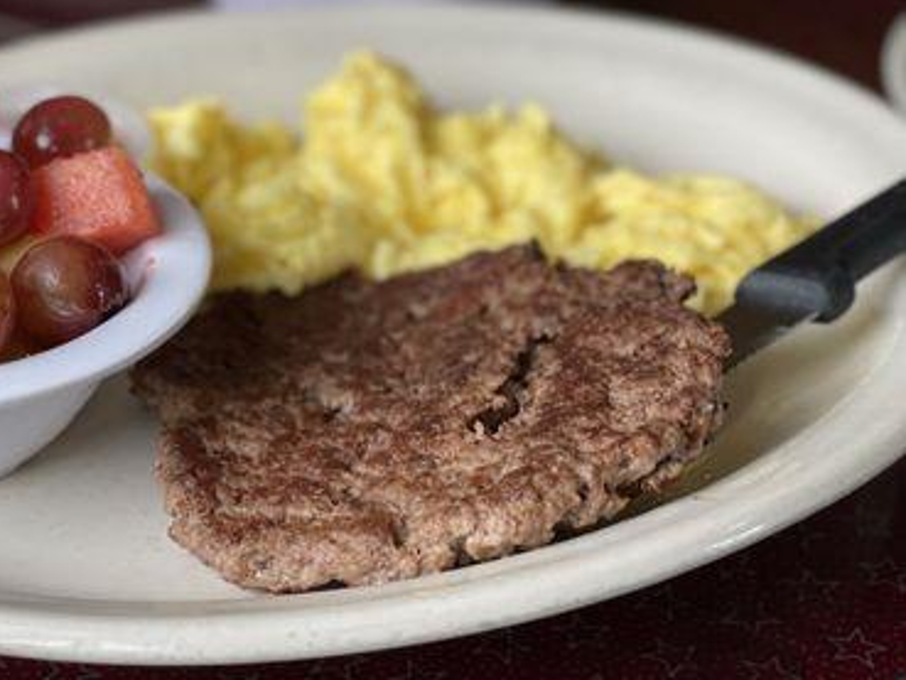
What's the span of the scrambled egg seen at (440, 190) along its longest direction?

6.1 in

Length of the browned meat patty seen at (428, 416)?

4.5 in

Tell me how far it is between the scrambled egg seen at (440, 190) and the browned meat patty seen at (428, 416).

4.4 in

